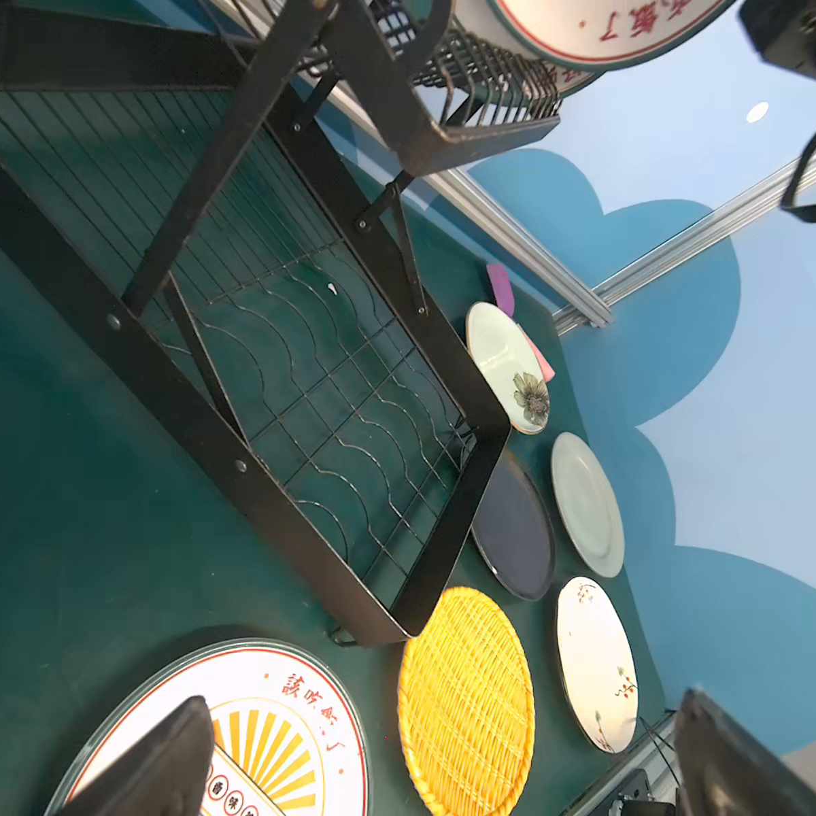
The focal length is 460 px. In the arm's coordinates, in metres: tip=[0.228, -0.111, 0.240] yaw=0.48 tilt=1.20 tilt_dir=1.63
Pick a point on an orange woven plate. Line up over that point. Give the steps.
Orange woven plate: pixel (464, 675)
Spot straight below the gripper: (114, 744)
Offset right in the image: about 0.267 m
Offset up in the image: about 0.052 m
Image right, in the arm's axes = (cos(yaw), sin(yaw)) = (cos(0.48), sin(0.48)) = (0.887, 0.462)
Image up, in the arm's axes = (-sin(yaw), cos(yaw)) = (-0.462, 0.887)
Move = offset right * image right + offset up * image up = 0.267 * (0.887, 0.462) + 0.052 * (-0.462, 0.887) = (0.213, 0.169) m
Goal = tip + move = (0.228, -0.111) + (0.213, 0.169) = (0.441, 0.058) m
Distance to move = sqrt(0.213^2 + 0.169^2) = 0.272 m
Lined up before moving (within 0.02 m)? 0.272 >= 0.02, so no
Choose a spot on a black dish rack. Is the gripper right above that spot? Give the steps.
Black dish rack: pixel (129, 148)
Spot straight below the gripper: (114, 744)
Offset right in the image: about -0.105 m (measured in the arm's xy plane; from this camera angle, the point appears right of the landing spot)
Offset up in the image: about 0.349 m
Image right, in the arm's axes = (cos(yaw), sin(yaw)) = (cos(0.48), sin(0.48)) = (0.887, 0.462)
Image up, in the arm's axes = (-sin(yaw), cos(yaw)) = (-0.462, 0.887)
Move = offset right * image right + offset up * image up = -0.105 * (0.887, 0.462) + 0.349 * (-0.462, 0.887) = (-0.254, 0.261) m
Goal = tip + move = (0.228, -0.111) + (-0.254, 0.261) = (-0.026, 0.150) m
Distance to move = sqrt((-0.254)^2 + 0.261^2) = 0.364 m
Lined up (within 0.02 m)? 0.364 >= 0.02, so no
